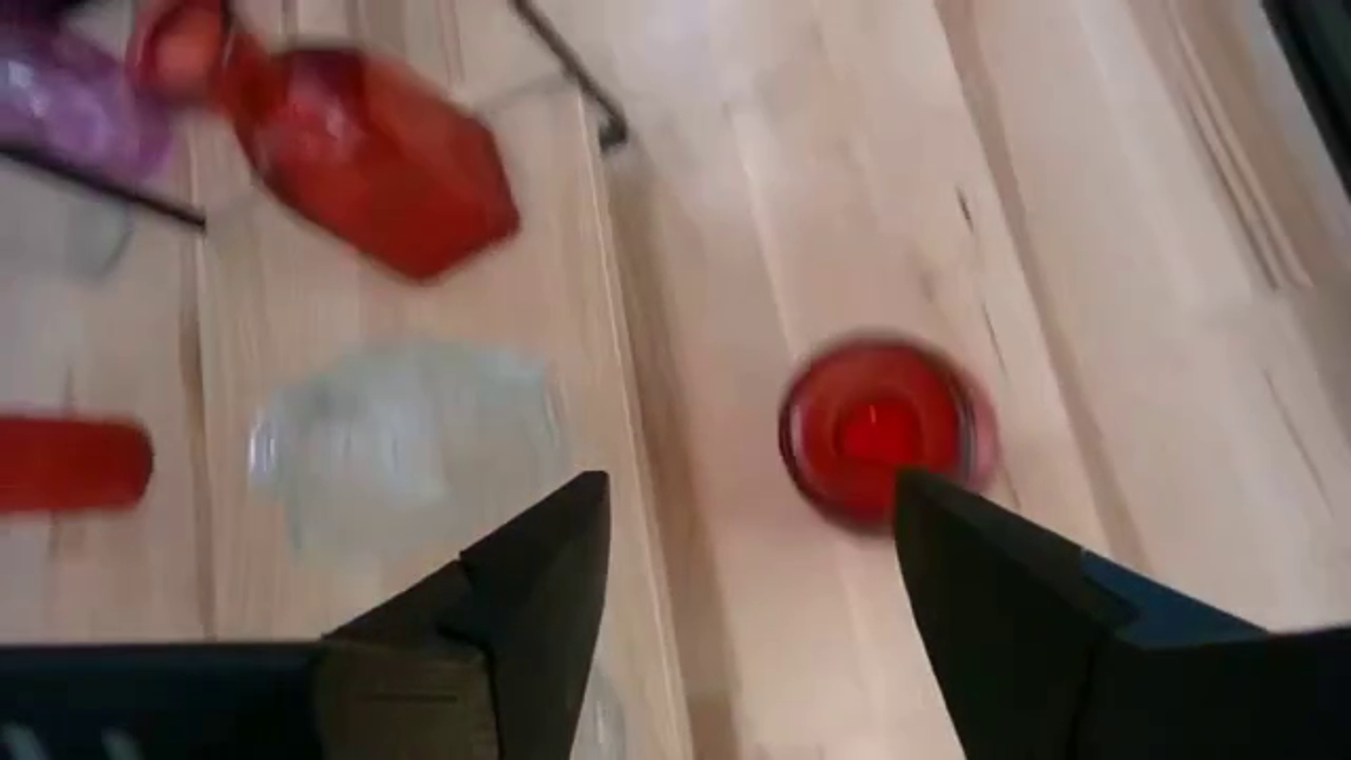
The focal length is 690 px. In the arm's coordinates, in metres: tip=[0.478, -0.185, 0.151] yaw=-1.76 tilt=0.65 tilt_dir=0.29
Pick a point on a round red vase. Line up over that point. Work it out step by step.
Round red vase: at (889, 412)
Going straight down, the gripper lands at: (809, 504)
Gap right in the image ≈ 0.018 m
Gap up in the image ≈ 0.021 m
Image right, in the arm's axes = (cos(yaw), sin(yaw)) = (cos(-1.76), sin(-1.76)) = (-0.188, -0.982)
Image up, in the arm's axes = (-sin(yaw), cos(yaw)) = (0.982, -0.188)
Move = gap right · image right + gap up · image up = 0.018 · (-0.188, -0.982) + 0.021 · (0.982, -0.188) = (0.017, -0.022) m
New position = tip + move = (0.478, -0.185) + (0.017, -0.022) = (0.495, -0.207) m
Length of the move = √(0.017² + (-0.022)²) = 0.028 m
Already lined up (within 0.02 m)? 0.028 ≥ 0.02, so no
